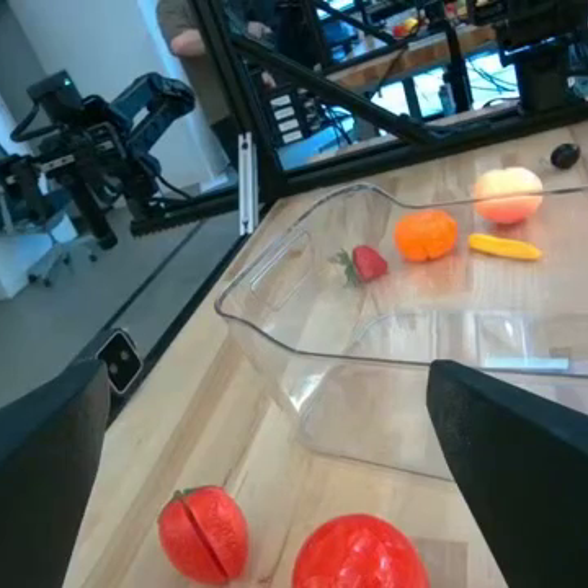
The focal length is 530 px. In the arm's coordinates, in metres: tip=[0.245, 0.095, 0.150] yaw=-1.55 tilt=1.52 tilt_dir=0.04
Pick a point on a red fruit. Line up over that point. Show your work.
Red fruit: at (204, 531)
Where the gripper would land: below the picture
Gap right in the picture ~ -0.078 m
Gap up in the picture ~ 0.098 m
Picture right, in the arm's axes = (cos(yaw), sin(yaw)) = (cos(-1.55), sin(-1.55)) = (0.021, -1.000)
Picture up, in the arm's axes = (-sin(yaw), cos(yaw)) = (1.000, 0.021)
Move = gap right * picture right + gap up * picture up = -0.078 * (0.021, -1.000) + 0.098 * (1.000, 0.021) = (0.096, 0.080) m
Target = tip + move = (0.245, 0.095) + (0.096, 0.080) = (0.341, 0.175) m
Length of the move = sqrt(0.096**2 + 0.080**2) = 0.125 m
Lined up already (within 0.02 m)? 0.125 >= 0.02, so no
